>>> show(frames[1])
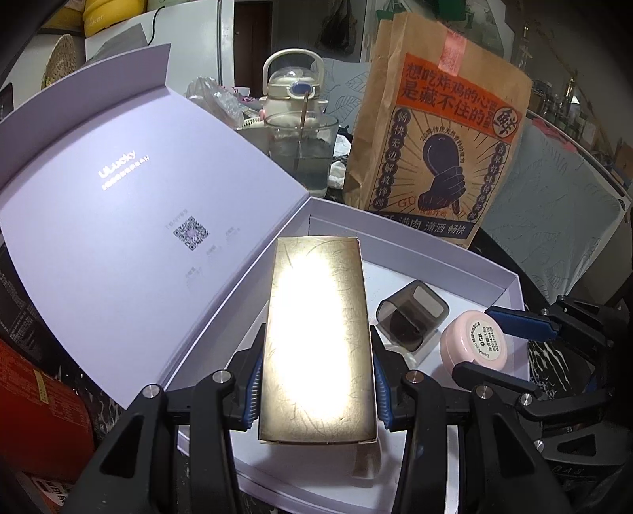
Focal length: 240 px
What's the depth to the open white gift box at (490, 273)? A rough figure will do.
19cm
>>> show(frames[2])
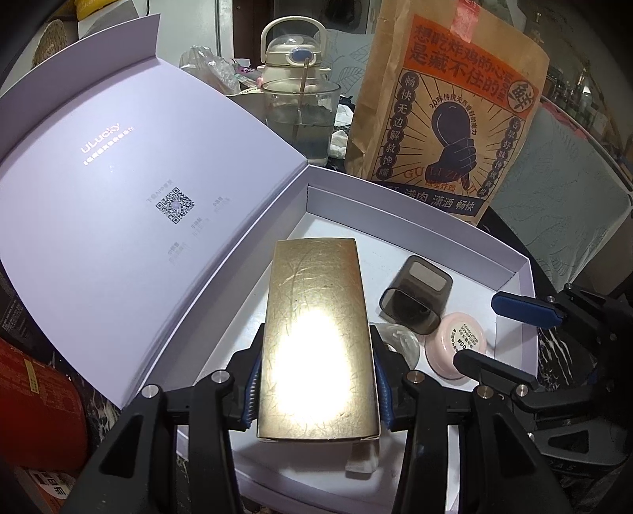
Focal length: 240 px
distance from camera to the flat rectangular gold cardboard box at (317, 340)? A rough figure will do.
9cm
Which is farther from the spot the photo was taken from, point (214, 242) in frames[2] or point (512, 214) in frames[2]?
point (512, 214) in frames[2]
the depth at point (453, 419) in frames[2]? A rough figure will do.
6cm
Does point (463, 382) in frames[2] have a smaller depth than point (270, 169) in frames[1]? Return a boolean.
true
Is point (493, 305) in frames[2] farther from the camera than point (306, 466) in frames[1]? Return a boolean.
true
